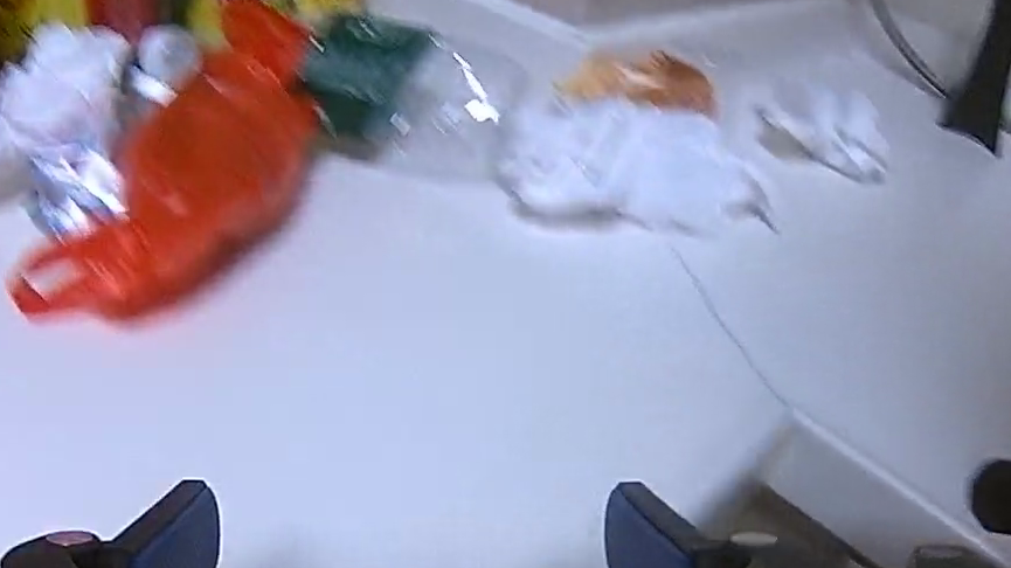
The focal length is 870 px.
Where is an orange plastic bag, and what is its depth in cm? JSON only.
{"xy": [214, 170], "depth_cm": 32.7}
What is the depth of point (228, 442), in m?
0.28
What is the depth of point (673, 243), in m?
0.41
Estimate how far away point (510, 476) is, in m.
0.28
